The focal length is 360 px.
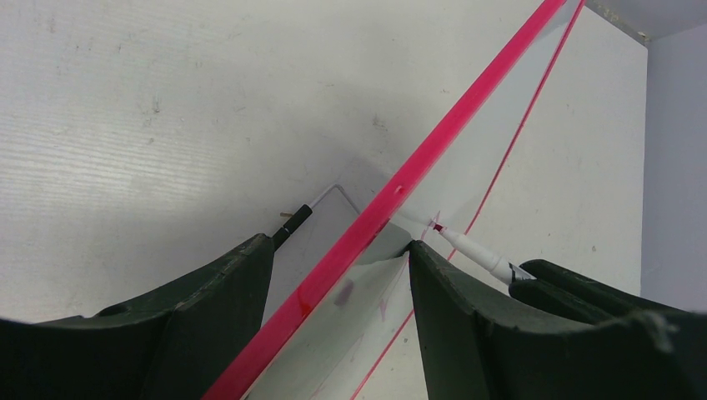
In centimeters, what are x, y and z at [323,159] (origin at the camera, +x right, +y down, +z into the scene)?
(-2.5, -4.0, 32.2)

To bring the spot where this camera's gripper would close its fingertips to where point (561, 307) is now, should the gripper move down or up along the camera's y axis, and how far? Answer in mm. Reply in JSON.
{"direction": "down", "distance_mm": 25}

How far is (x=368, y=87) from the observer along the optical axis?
34.8 cm

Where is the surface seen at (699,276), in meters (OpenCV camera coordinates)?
(0.617, 0.127, 0.634)

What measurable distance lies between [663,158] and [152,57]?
2.816ft

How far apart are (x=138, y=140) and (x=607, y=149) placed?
0.684 meters

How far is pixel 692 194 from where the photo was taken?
648 mm

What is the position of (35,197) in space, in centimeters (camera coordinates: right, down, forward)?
(-19.5, -0.5, 21.9)

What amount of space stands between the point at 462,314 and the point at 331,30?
313 millimetres

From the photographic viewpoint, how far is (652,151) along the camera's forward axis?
698 mm

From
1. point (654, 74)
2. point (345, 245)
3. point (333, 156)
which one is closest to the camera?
point (345, 245)

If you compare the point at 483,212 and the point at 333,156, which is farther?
the point at 483,212

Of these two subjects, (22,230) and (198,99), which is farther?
(198,99)

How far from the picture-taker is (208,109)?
272 mm

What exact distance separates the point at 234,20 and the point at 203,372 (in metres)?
0.276

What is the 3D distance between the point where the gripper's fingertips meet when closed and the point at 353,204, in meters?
0.191

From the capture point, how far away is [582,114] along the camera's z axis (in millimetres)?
562

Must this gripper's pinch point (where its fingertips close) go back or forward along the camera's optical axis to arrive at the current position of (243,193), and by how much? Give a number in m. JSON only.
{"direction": "forward", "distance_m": 0.136}

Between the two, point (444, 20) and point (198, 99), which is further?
point (444, 20)

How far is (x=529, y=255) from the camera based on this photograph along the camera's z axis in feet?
1.597

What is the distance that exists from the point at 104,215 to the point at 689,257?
881 mm

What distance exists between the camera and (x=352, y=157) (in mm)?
339

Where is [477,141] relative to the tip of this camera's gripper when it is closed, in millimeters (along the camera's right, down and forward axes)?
(60, -45, 8)

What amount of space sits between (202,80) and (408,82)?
20.4 cm

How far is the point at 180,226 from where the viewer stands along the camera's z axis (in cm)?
26.2

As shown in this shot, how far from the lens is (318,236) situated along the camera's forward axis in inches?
12.60

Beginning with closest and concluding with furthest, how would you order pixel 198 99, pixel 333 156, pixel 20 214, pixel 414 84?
pixel 20 214 < pixel 198 99 < pixel 333 156 < pixel 414 84
